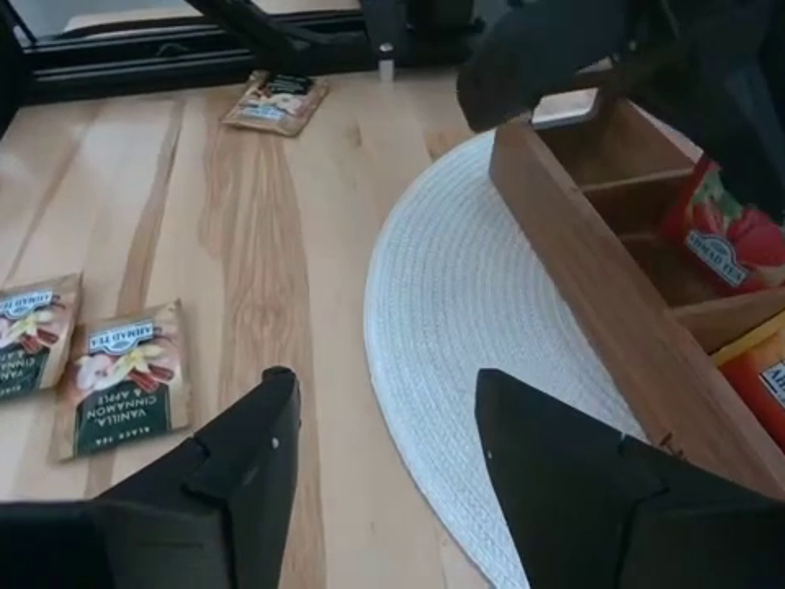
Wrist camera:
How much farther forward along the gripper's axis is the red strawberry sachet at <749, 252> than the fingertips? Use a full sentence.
The forward offset of the red strawberry sachet at <749, 252> from the gripper's fingertips along the tool axis is 12.7 centimetres.
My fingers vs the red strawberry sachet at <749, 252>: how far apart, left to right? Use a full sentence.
To line the gripper up with the red strawberry sachet at <749, 252>, it needs to move 16.9 centimetres right.
